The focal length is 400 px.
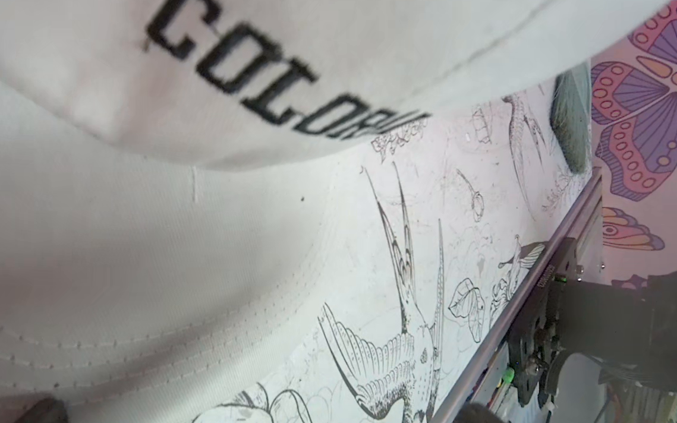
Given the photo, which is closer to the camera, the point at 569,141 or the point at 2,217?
the point at 2,217

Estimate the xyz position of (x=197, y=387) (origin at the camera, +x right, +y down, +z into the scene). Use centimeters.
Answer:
(-4.7, 5.4, 12.8)

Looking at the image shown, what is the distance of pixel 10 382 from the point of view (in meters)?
0.084

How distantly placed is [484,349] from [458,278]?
7.8cm

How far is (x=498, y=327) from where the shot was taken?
0.357m

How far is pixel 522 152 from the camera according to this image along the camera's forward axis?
38.0 cm

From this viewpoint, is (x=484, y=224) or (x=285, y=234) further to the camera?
(x=484, y=224)

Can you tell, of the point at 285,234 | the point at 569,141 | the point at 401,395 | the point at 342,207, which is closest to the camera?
the point at 285,234

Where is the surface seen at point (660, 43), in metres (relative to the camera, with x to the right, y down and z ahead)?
(0.393, -0.199, 0.585)

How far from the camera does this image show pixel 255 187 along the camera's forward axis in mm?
142

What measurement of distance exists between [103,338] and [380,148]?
148 mm

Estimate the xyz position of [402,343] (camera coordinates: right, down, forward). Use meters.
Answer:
(0.032, 0.069, 0.236)

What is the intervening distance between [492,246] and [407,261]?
0.129 m

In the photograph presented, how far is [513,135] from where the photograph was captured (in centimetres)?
36.0

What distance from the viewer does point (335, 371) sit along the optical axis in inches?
7.40

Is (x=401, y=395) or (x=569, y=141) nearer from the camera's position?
(x=401, y=395)

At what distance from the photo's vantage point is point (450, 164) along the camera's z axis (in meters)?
0.271

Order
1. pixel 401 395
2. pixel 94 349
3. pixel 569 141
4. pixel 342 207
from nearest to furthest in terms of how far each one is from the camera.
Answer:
pixel 94 349 < pixel 342 207 < pixel 401 395 < pixel 569 141

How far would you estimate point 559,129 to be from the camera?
46.0 cm

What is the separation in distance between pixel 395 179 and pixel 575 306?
288 mm

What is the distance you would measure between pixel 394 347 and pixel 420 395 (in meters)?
0.047

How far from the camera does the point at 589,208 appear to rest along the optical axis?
606 mm

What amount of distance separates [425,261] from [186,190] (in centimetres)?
16.8
